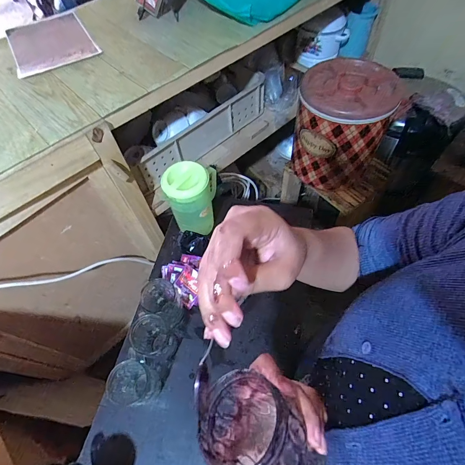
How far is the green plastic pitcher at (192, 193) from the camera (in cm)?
74.7
